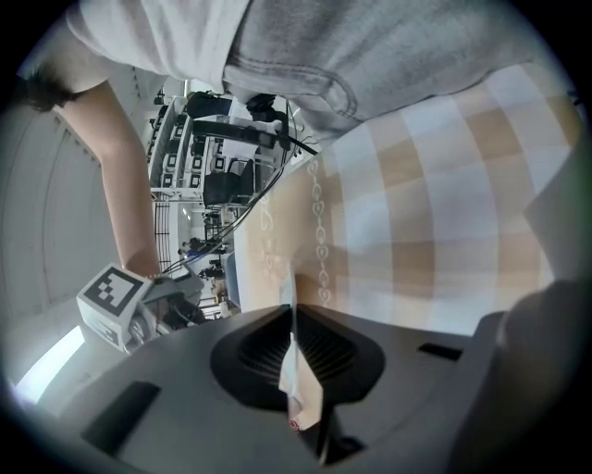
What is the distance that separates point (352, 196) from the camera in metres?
0.122

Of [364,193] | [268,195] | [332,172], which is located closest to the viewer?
[364,193]

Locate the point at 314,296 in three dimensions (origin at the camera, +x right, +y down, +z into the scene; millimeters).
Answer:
(25, 79, 172)

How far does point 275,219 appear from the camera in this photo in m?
0.248

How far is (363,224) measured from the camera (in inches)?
4.55

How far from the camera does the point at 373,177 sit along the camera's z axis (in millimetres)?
103

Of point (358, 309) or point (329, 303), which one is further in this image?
point (329, 303)

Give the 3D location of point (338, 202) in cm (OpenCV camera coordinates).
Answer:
(4.4, -3.4, 13.6)

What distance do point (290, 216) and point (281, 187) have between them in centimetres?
5.7

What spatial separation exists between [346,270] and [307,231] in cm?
7.1

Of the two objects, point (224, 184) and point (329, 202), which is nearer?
point (329, 202)

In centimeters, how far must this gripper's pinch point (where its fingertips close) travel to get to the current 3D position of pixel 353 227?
7.8

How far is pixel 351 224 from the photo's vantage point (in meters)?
0.125

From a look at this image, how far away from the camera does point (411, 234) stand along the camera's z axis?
0.083m

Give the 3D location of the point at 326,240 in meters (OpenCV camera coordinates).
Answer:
(0.036, 0.005, 0.152)

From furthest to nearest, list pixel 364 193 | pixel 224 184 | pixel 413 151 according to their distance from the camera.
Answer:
pixel 224 184
pixel 364 193
pixel 413 151

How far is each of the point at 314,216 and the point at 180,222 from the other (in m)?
4.556

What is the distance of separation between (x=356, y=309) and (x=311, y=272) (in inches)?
2.81

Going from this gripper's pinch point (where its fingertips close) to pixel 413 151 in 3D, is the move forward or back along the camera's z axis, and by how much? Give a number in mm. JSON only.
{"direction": "back", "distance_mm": 36}

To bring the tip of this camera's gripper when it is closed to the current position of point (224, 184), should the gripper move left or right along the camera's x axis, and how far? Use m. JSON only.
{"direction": "left", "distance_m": 1.015}

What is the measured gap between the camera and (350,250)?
12.8 cm

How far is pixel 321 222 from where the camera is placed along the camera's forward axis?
15.8cm

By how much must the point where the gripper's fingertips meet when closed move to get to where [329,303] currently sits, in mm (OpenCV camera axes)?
(33, 25, 41)

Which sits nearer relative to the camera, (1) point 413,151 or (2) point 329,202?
(1) point 413,151

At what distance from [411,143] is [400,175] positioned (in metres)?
0.026

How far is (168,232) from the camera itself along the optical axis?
3240 mm

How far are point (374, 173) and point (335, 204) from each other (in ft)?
0.160
